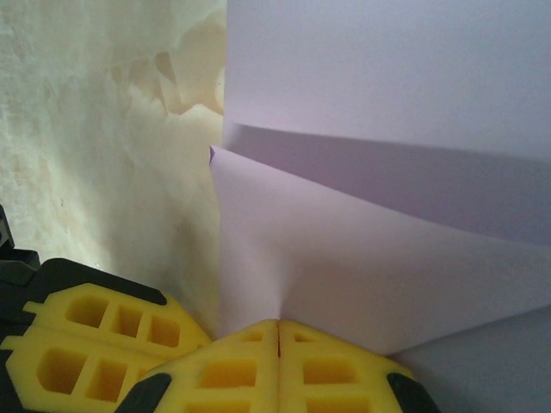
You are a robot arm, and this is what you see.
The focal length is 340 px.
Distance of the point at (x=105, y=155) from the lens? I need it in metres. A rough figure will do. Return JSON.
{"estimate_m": 0.16}
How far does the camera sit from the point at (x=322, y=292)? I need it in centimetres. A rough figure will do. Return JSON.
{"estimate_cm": 8}
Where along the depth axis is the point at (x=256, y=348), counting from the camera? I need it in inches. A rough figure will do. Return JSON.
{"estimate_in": 3}
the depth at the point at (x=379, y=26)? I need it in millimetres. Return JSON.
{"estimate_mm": 66}
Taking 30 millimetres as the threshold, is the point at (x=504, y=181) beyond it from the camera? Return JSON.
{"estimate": true}
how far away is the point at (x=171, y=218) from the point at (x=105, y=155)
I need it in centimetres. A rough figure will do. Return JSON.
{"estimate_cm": 6}
